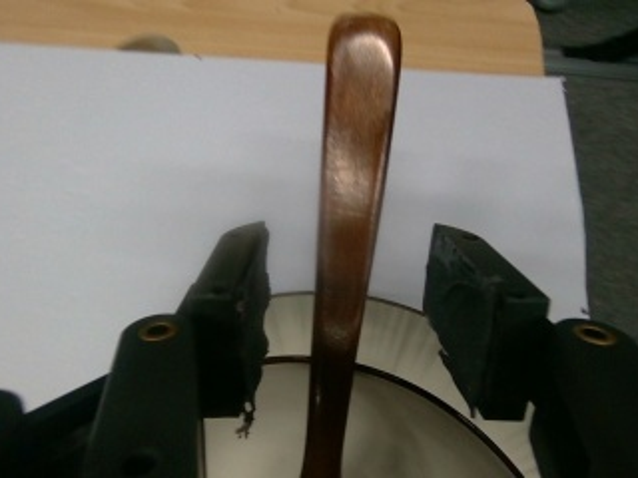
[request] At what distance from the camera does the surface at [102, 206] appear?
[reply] 21.2 centimeters
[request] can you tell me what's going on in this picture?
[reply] a dark two-fingered gripper is open around a brown handle that stands up from a pale, dark-rimmed bowl, with a white sheet on a light wood table behind it.
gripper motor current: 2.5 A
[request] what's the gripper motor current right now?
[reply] the gripper motor current is 2.5 A.
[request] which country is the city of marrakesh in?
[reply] marrakesh is in morocco.
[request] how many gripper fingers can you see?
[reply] there are two gripper fingers.
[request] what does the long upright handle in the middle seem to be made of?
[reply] polished brown wood
